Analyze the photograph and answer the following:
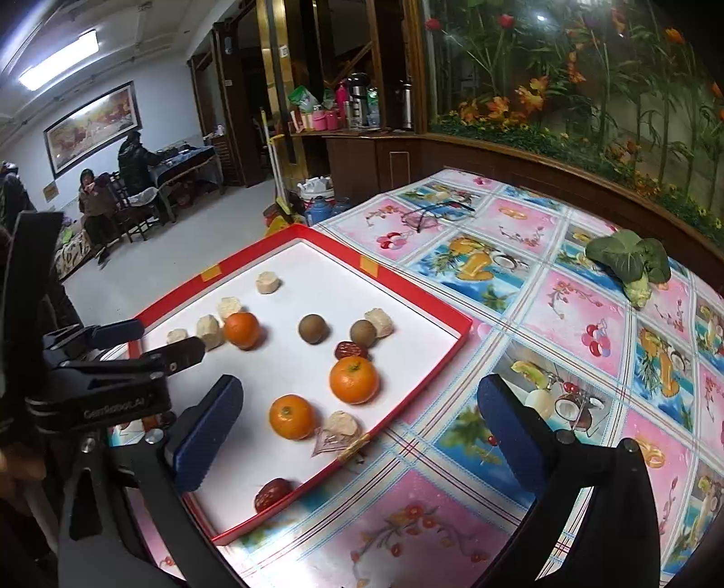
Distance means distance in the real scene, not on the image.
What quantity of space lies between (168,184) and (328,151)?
102.52 inches

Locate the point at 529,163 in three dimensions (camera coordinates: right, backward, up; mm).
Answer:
(701, -886, 550)

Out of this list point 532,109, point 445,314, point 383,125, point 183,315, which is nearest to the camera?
point 445,314

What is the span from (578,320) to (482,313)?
11.5cm

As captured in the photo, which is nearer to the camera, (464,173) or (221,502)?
(221,502)

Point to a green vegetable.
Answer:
[630, 265]

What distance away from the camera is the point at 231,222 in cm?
242.9

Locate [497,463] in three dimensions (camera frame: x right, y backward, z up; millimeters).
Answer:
(94, -147, -112)

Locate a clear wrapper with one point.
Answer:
[333, 441]

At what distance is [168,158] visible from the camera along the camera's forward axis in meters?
2.775

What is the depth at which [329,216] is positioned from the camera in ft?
5.274

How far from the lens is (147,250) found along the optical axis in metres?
2.311

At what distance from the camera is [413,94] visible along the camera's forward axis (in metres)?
1.104

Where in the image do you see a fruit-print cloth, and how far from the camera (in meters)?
(579, 326), 0.220 meters

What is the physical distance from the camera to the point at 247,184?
323.5cm

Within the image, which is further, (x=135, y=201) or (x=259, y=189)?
(x=259, y=189)

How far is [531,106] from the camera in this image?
2.528ft

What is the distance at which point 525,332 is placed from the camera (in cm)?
22.7

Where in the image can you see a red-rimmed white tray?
[409,290]

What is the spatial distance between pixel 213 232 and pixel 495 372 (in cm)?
265.5

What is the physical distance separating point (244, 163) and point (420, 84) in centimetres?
278.1
